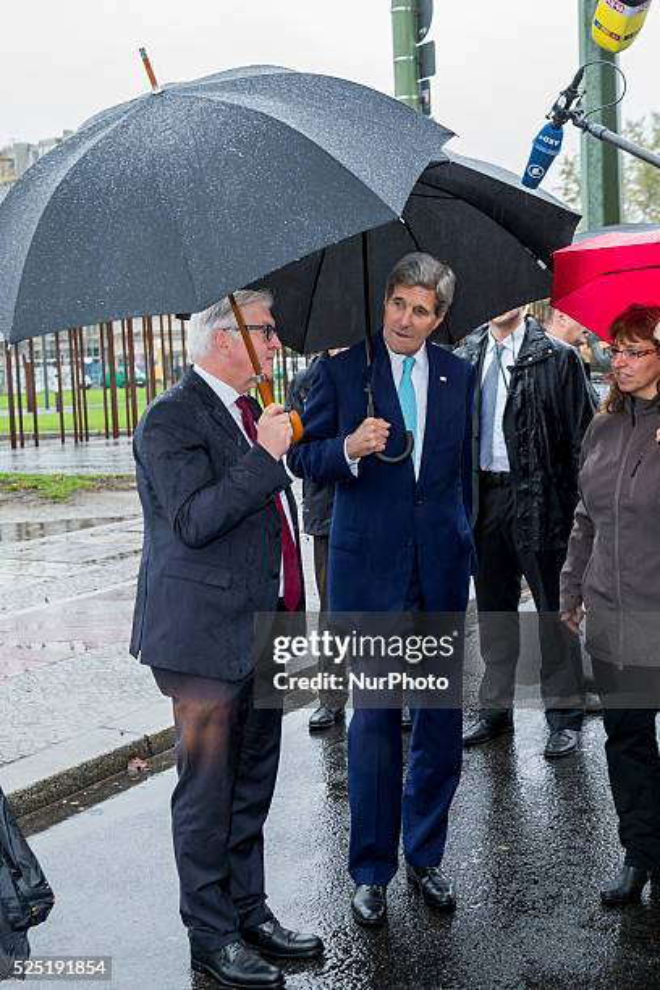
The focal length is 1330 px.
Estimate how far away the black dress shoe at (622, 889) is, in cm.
432.0
